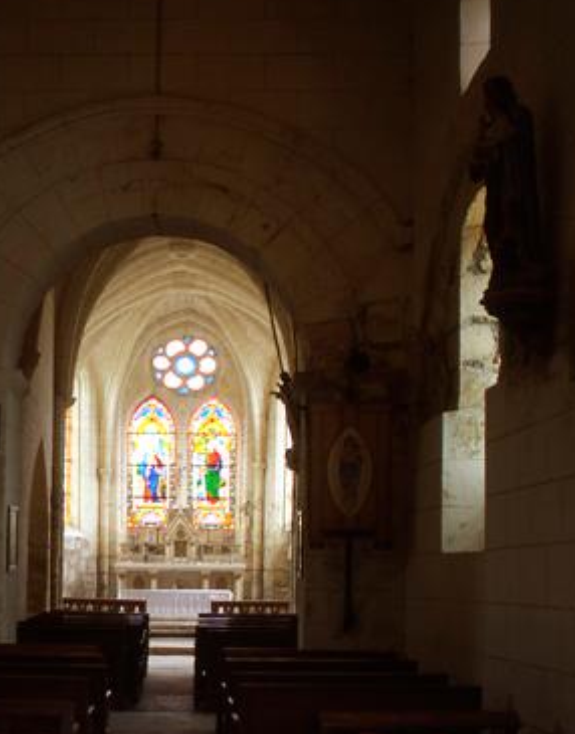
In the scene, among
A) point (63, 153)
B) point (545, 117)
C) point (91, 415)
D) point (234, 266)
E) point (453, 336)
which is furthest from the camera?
point (91, 415)

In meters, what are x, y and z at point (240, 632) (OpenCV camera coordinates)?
(-0.51, 2.87, 15.04)

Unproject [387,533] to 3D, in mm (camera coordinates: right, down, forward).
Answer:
(837, 1406, 11843)

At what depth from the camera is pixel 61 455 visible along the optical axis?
733 inches

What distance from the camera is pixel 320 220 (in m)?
12.7

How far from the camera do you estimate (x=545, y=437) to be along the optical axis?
25.5ft

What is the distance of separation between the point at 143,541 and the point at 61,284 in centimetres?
1250

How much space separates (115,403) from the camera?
31.1m

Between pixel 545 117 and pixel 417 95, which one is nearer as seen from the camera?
pixel 545 117

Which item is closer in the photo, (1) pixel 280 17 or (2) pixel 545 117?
(2) pixel 545 117

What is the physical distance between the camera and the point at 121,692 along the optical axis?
47.7 ft

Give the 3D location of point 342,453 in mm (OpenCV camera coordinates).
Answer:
(467, 737, 11976)

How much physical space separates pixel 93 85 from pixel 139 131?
1.89 ft

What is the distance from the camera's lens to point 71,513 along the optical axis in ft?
94.8

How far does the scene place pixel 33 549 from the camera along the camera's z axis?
17.2 metres

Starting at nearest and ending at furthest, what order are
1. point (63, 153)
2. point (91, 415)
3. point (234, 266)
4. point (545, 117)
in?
point (545, 117)
point (63, 153)
point (234, 266)
point (91, 415)

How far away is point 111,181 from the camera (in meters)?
12.9

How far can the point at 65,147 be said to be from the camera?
12.7m

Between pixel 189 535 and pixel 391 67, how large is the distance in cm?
1909

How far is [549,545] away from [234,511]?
2391 centimetres

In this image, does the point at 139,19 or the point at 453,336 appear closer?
the point at 453,336

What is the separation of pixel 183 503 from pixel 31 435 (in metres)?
15.9

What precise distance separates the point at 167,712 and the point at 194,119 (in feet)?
19.8
